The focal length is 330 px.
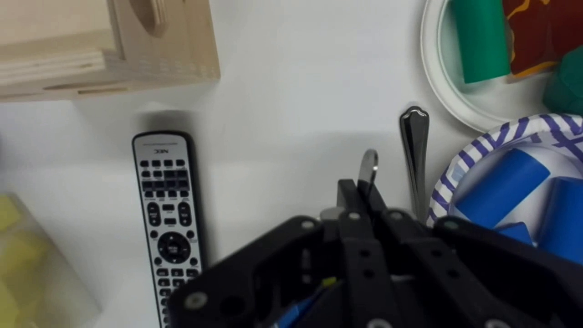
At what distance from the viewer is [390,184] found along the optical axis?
0.898ft

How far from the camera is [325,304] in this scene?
0.09 m

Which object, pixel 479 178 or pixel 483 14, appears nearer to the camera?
pixel 483 14

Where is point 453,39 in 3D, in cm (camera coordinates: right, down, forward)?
(11.6, -9.1, 24.4)

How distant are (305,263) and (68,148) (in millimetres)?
280

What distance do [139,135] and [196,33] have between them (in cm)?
9.4

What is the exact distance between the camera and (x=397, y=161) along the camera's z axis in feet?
0.88

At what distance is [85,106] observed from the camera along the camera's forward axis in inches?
11.47

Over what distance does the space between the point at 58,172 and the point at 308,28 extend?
25.9cm

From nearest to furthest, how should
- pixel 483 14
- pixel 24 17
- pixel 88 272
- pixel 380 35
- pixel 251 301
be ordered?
pixel 251 301
pixel 24 17
pixel 483 14
pixel 380 35
pixel 88 272

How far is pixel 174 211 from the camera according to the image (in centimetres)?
27.3

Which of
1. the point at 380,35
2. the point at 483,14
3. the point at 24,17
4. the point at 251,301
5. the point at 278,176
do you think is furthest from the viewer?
the point at 278,176

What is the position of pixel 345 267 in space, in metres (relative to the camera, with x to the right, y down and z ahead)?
(0.014, 0.028, 0.092)

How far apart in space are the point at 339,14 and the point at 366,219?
0.603ft

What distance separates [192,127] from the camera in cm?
28.4

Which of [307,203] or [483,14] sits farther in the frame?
[307,203]

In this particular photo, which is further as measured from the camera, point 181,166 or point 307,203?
point 307,203

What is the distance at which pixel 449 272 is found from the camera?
0.09 meters

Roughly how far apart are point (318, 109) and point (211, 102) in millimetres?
89

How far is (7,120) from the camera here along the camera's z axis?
0.992 feet

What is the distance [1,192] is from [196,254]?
206 millimetres

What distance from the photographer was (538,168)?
238mm

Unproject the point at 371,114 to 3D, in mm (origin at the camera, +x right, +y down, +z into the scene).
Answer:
(61, -40, 265)
